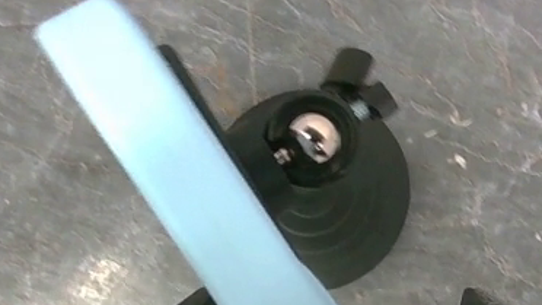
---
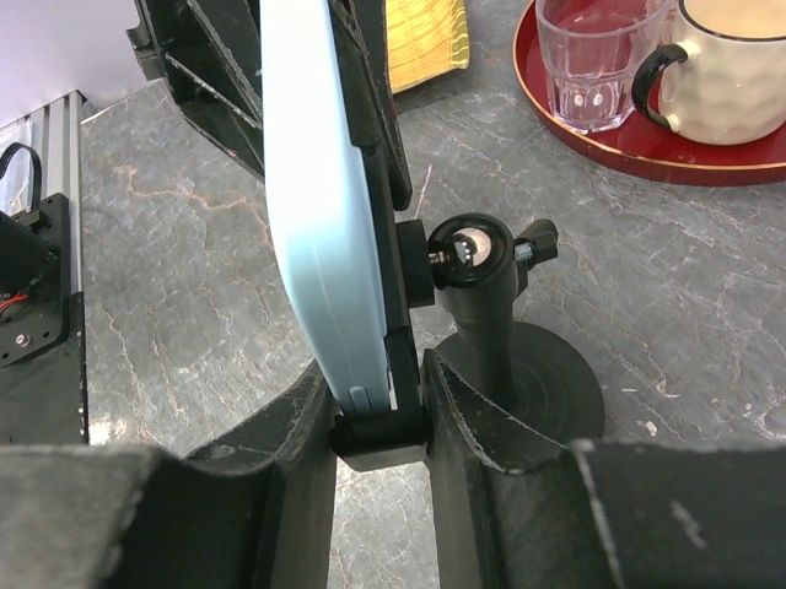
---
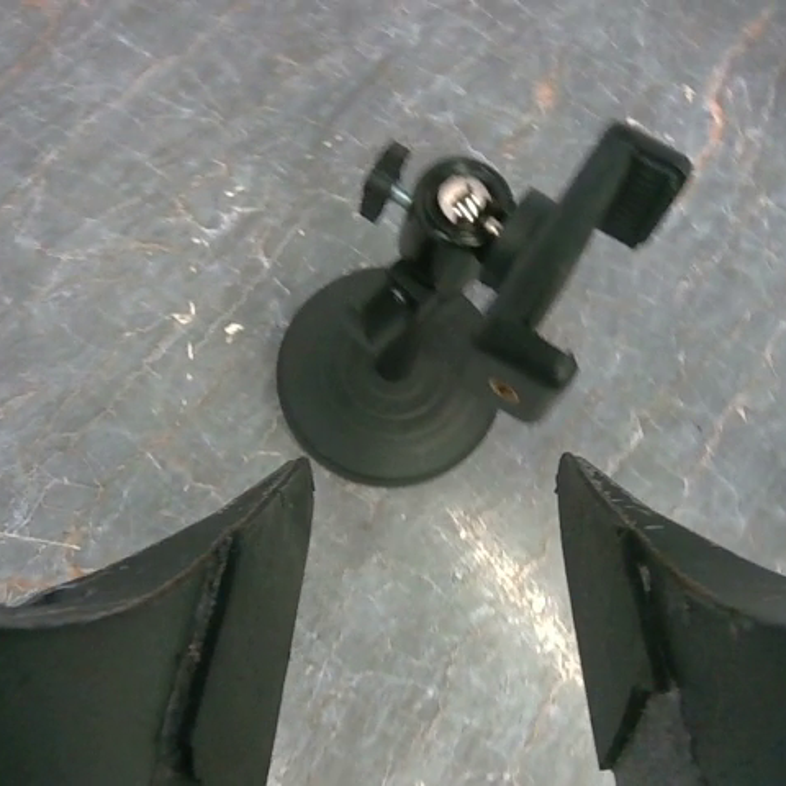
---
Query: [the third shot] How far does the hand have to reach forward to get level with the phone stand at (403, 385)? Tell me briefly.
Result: The phone stand at (403, 385) is 12.0 centimetres ahead.
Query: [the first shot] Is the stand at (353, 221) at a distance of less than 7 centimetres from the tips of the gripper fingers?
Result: No.
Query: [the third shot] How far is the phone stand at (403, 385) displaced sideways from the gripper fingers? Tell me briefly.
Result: Just about 1.7 centimetres left.
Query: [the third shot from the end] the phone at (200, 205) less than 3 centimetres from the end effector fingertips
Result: No.
